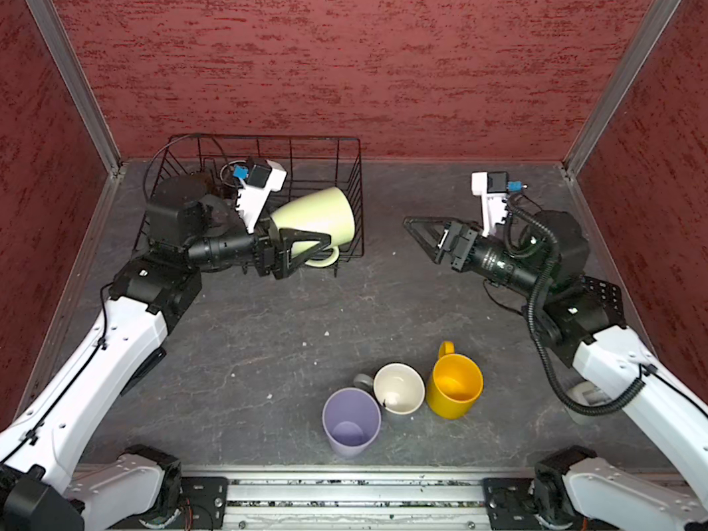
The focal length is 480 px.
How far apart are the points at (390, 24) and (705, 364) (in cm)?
85.2
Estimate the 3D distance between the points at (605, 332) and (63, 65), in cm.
108.7
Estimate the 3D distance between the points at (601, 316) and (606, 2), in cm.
70.1
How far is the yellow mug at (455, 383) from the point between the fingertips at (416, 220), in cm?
34.1
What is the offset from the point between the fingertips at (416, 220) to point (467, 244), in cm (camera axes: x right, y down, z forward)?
5.1, 3.0, -8.8
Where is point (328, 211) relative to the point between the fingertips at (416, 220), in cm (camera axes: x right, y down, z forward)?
-13.3, -1.5, -6.2
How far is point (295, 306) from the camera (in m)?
0.987
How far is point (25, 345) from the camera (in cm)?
91.4
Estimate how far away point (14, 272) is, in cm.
87.7
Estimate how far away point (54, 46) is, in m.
0.991
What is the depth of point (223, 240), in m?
0.609
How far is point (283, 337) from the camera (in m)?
0.938
